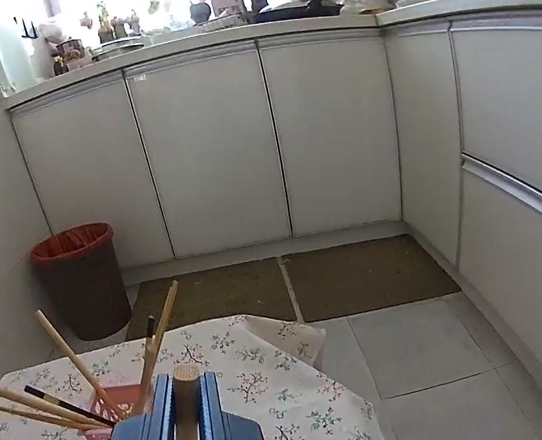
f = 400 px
measured depth of point (405,321): 98.3 centimeters
more remote of point (214,368) and point (169,114): point (169,114)
spatial distance point (214,165) to point (349,114): 45.4 centimeters
est. distance point (392,323) to point (214,368): 60.3 centimeters
more distant: point (135,234) or point (392,323): point (135,234)
straight-line distance point (135,234) to point (169,114): 41.6 centimeters
